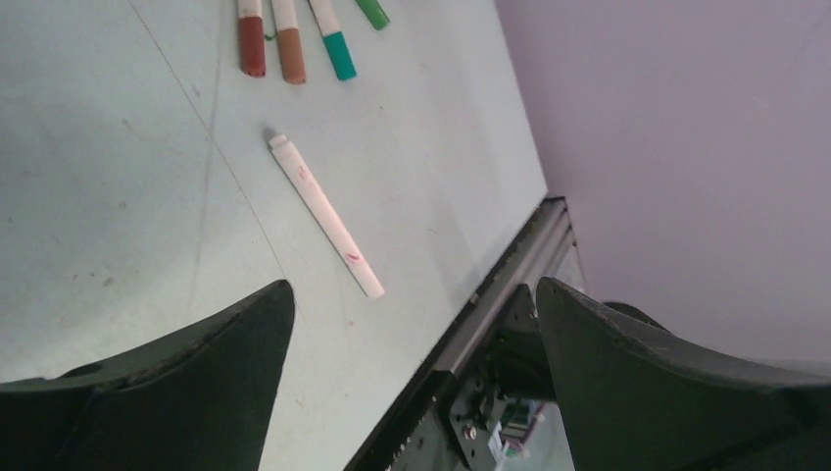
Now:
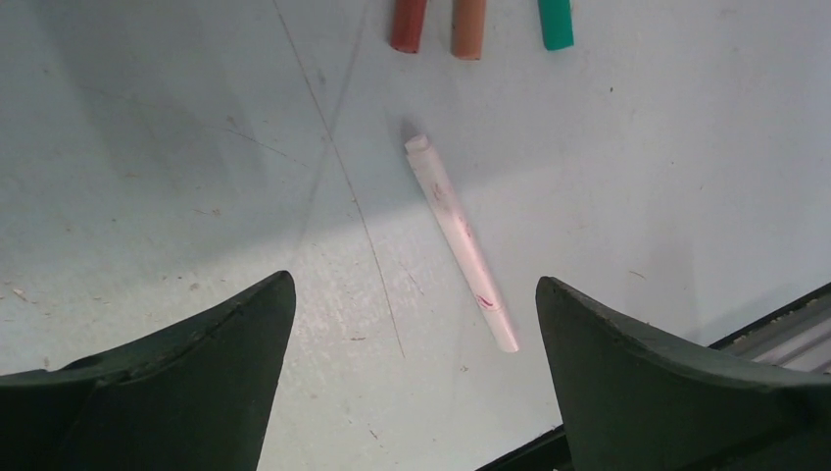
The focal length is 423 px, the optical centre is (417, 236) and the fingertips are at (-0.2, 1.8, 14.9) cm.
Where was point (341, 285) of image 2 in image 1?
[244, 263]
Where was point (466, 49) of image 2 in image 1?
[296, 75]
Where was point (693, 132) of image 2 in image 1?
[431, 136]
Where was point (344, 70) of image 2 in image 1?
[213, 87]
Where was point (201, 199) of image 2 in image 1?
[106, 194]
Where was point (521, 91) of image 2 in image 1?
[332, 106]
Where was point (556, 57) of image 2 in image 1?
[345, 85]
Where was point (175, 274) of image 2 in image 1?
[87, 271]
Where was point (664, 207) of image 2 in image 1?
[432, 184]
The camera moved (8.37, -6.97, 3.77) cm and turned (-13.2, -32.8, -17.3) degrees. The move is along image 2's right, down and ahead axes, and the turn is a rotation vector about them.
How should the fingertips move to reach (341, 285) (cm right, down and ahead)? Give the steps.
In image 1: (244, 263)
Lens distortion: small
With the camera's turn undone = (244, 263) rotated by (13.2, 32.8, 17.3) degrees = (507, 150)
Shift in x = 507 − 341 = 166 px
Pixels from centre = 507 − 417 = 90 px
Depth = (focal length × move right − pixels from centre × move ahead) ÷ shift = (423 × 8.37 − 90 × 3.77) ÷ 166 = (3540.51 − 339.3) ÷ 166 = 3201.21 ÷ 166 = 19.3 cm
Right of the camera = (x − centre x) × depth ÷ focal length = (341 − 417) × 19.3 ÷ 423 = -3.5 cm
Down from the camera = (y − centre y) × depth ÷ focal length = (285 − 236) × 19.3 ÷ 423 = 2.2 cm
From the fingertips = (right, down, depth) − fingertips = (-3.5, 2.2, 19.3) − (-0.2, 1.8, 14.9) = (-3.3, 0.4, 4.4) cm
Would the fingertips close on that exact spot? no
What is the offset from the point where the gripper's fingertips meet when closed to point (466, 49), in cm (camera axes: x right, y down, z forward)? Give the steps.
In image 1: (296, 75)
Lens distortion: small
With the camera's turn undone = (296, 75) rotated by (13.2, 32.8, 17.3) degrees = (625, -55)
Shift in x = 625 − 466 = 159 px
Pixels from centre = 625 − 417 = 208 px
Depth = (focal length × move right − pixels from centre × move ahead) ÷ shift = (423 × 8.37 − 208 × 3.77) ÷ 159 = (3540.51 − 784.16) ÷ 159 = 2756.35 ÷ 159 = 17.3 cm
Right of the camera = (x − centre x) × depth ÷ focal length = (466 − 417) × 17.3 ÷ 423 = 2.0 cm
Down from the camera = (y − centre y) × depth ÷ focal length = (49 − 236) × 17.3 ÷ 423 = -7.6 cm
From the fingertips = (right, down, depth) − fingertips = (2.0, -7.6, 17.3) − (-0.2, 1.8, 14.9) = (2.2, -9.4, 2.4) cm
Would the fingertips close on that exact spot? no
